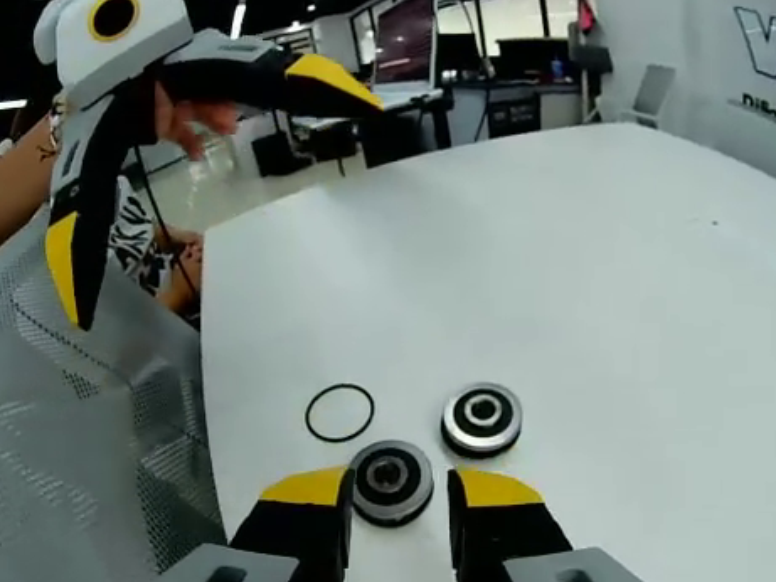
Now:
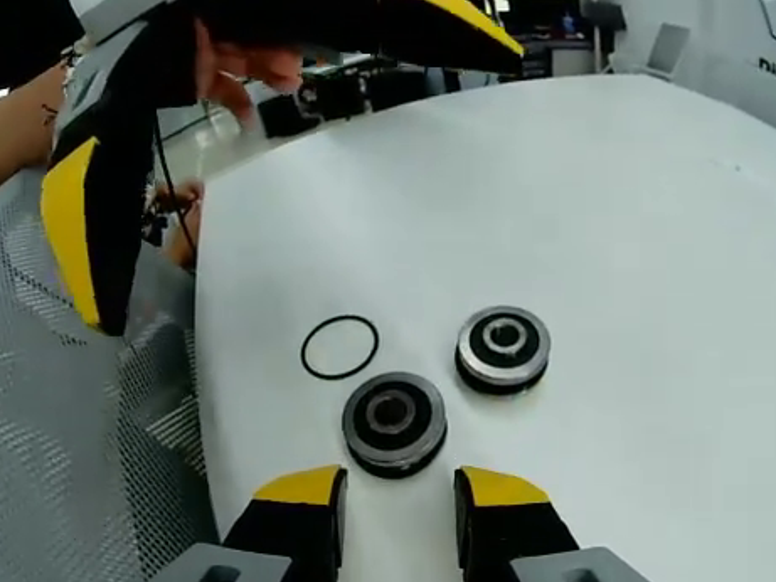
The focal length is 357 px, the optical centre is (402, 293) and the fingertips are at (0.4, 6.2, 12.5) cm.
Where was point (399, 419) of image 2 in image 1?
[394, 480]
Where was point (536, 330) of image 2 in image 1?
[510, 404]
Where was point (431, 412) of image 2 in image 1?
[421, 475]
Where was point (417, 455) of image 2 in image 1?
[409, 509]
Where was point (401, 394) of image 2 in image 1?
[395, 459]
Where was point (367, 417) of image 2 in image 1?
[367, 478]
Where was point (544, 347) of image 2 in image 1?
[517, 418]
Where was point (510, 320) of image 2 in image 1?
[488, 396]
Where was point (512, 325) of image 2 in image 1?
[489, 400]
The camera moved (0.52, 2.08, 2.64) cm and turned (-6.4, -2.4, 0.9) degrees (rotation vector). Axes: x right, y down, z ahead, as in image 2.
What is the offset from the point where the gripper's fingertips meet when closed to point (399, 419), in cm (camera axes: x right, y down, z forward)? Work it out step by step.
In image 1: (394, 480)
Lens distortion: too large to triangulate
Depth by eye ≈ 13.2 cm
Right of the camera ≈ -0.1 cm
Down from the camera ≈ 4.9 cm
From the fingertips = (right, down, depth) - fingertips = (-0.1, 4.9, 13.2) - (0.4, 6.2, 12.5) = (-0.5, -1.3, 0.7) cm
Would the fingertips close on that exact spot? maybe
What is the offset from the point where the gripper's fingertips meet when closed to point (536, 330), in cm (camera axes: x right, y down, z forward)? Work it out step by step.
In image 1: (510, 404)
Lens distortion: too large to triangulate
Depth by eye ≈ 15.2 cm
Right of the camera ≈ 6.0 cm
Down from the camera ≈ 1.7 cm
From the fingertips = (right, down, depth) - fingertips = (6.0, 1.7, 15.2) - (0.4, 6.2, 12.5) = (5.6, -4.5, 2.7) cm
Would the fingertips close on that exact spot? no
